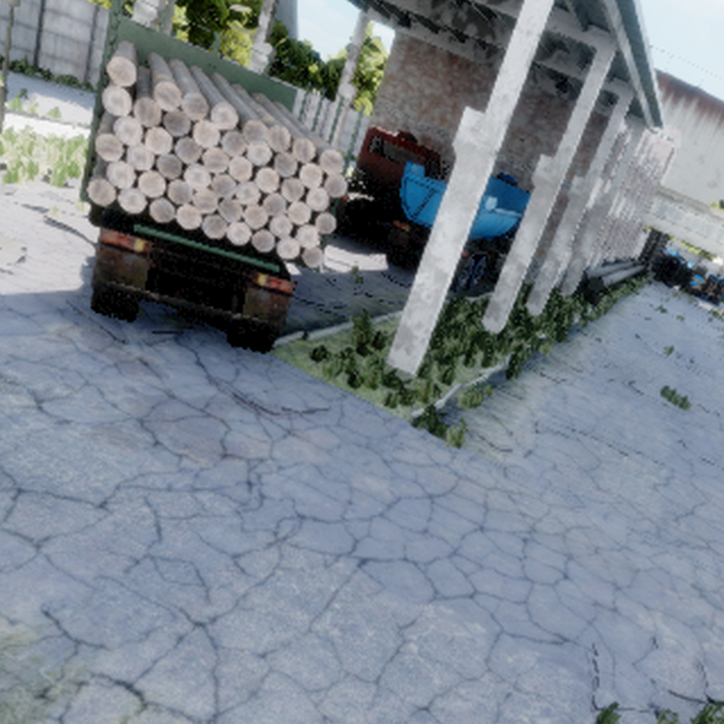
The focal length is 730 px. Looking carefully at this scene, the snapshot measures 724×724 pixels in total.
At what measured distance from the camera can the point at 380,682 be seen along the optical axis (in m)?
5.99

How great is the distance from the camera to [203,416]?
9.96 m

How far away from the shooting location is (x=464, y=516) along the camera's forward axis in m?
9.48

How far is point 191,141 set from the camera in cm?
1085

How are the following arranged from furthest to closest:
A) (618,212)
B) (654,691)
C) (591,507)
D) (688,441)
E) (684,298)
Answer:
(684,298) → (618,212) → (688,441) → (591,507) → (654,691)

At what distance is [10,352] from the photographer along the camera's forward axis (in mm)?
10003

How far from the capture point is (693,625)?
8.48 metres

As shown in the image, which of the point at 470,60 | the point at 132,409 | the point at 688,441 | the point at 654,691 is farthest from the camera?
the point at 470,60

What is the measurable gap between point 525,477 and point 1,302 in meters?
8.05

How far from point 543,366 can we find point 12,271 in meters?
12.2

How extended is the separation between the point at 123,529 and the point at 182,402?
3.22m

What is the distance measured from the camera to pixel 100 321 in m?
11.7

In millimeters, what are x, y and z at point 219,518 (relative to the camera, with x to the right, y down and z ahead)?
(-1442, 1681, 7749)

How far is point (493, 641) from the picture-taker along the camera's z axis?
22.9ft

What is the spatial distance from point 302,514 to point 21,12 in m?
35.8

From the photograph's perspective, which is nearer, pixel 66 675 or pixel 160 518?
pixel 66 675

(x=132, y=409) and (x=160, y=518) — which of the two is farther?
(x=132, y=409)

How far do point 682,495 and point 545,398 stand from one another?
4.21 meters

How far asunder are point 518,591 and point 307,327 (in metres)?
8.47

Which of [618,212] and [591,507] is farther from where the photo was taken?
[618,212]

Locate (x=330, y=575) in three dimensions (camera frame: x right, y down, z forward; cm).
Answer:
(-30, 221, 732)

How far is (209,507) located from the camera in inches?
311

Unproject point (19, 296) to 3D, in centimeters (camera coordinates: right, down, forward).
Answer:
(-487, -81, 1193)
